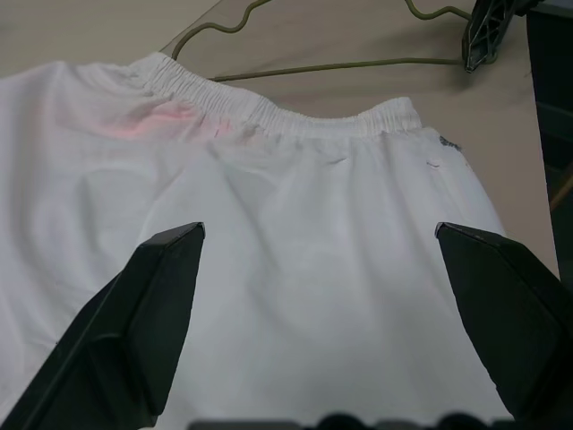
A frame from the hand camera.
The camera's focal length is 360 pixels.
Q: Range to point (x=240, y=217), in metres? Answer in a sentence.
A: Point (x=240, y=217) is at a depth of 0.24m.
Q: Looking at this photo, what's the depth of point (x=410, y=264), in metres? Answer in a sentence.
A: Looking through the camera, point (x=410, y=264) is about 0.21m away.
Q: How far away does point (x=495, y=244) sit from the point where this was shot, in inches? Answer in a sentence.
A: From where the picture was taken, point (x=495, y=244) is about 3in away.
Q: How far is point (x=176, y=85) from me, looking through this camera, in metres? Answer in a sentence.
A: The z-distance from the camera to point (x=176, y=85) is 0.33m.
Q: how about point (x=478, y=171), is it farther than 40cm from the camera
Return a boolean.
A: false
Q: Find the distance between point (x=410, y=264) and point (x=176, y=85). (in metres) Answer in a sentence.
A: The direct distance between point (x=410, y=264) and point (x=176, y=85) works out to 0.26m.
